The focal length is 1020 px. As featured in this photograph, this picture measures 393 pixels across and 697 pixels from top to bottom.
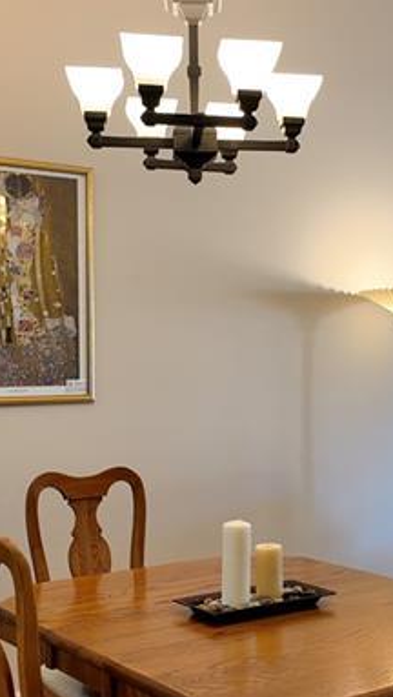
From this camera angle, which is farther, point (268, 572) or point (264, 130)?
point (264, 130)

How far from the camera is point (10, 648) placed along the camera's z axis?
12.0 feet

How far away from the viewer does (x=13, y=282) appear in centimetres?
359

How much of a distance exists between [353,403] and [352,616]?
2.28 meters

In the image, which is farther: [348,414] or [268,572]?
[348,414]

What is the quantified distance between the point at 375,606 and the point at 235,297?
6.60 ft

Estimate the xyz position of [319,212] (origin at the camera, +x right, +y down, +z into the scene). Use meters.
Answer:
(0.53, -0.58, 4.34)

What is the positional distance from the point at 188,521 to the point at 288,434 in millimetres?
589

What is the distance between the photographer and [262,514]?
164 inches

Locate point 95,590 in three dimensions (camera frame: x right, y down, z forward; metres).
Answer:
(-0.25, 0.60, 2.52)

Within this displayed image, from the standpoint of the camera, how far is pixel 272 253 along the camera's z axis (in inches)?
166

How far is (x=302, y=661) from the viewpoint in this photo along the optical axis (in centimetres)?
187

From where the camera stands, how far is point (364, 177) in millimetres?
4487

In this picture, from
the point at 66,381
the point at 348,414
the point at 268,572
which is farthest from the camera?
the point at 348,414

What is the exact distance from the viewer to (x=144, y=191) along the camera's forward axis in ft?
12.7

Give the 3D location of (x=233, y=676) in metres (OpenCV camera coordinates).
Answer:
(0.07, 0.58, 1.79)

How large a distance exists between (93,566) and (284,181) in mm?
1976

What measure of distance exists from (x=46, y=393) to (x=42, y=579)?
92cm

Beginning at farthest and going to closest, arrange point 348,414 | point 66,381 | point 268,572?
point 348,414, point 66,381, point 268,572

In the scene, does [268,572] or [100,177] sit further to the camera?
[100,177]

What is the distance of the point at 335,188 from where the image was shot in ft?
14.4

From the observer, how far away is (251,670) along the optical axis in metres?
1.82

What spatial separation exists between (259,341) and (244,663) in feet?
7.82
